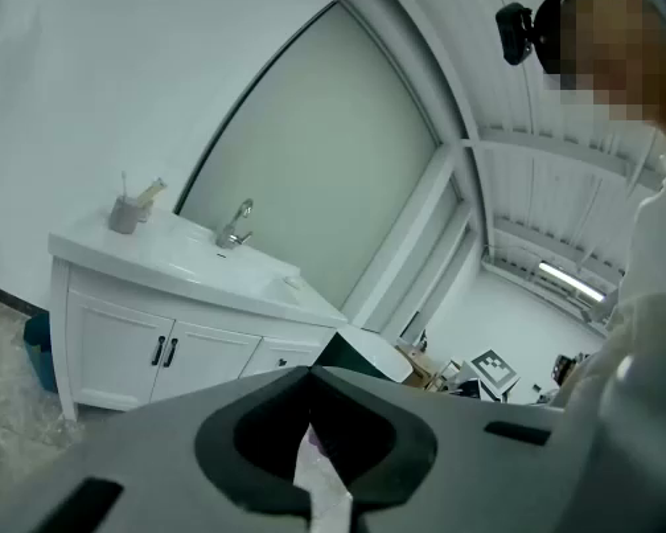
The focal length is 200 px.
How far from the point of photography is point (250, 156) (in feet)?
2.975

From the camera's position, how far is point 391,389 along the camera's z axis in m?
0.079

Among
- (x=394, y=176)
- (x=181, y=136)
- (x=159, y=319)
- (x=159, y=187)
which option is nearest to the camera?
(x=159, y=319)

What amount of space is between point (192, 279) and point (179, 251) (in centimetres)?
28.7

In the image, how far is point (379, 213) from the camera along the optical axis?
1.578 meters

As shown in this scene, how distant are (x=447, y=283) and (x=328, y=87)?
2.546m

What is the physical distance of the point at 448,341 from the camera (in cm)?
302.9

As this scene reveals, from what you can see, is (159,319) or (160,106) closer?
(159,319)

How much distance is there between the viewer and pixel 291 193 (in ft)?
3.655

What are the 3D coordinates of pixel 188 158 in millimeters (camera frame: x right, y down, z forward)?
(-582, -457, 638)

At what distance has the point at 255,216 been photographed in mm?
1044

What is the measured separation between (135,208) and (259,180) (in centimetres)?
67.3

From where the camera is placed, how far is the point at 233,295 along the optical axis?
0.483 metres

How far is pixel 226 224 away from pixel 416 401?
111.8cm

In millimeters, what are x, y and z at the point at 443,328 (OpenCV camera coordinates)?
(1869, 1026, 3124)

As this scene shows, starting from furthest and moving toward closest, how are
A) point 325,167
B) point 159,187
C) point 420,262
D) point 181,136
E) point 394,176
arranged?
point 420,262, point 394,176, point 325,167, point 181,136, point 159,187

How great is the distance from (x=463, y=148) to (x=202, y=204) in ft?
7.503

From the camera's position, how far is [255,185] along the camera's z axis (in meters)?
0.982

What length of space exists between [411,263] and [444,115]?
1.447 metres

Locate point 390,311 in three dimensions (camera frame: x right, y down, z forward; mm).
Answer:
(645, 496, 2185)

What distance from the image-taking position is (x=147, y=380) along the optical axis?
1.399 ft

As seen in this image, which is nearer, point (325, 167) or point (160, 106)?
point (160, 106)

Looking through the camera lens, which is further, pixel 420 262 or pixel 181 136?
pixel 420 262
